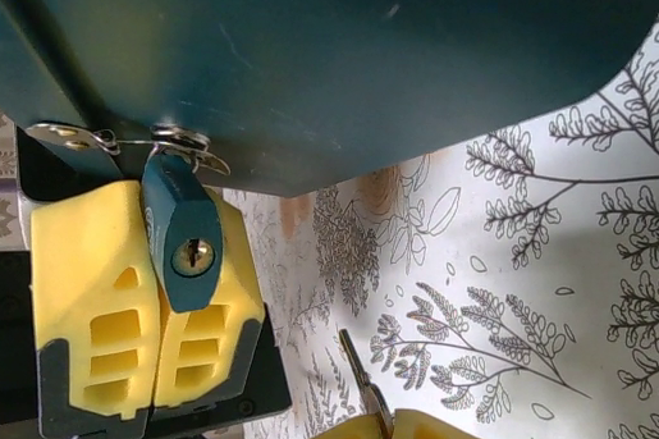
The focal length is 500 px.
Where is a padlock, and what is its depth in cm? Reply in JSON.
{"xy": [182, 229], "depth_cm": 9.3}
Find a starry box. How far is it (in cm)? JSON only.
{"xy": [349, 44], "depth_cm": 5.1}
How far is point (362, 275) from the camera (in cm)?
19.8
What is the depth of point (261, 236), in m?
0.404
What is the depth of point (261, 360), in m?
0.182
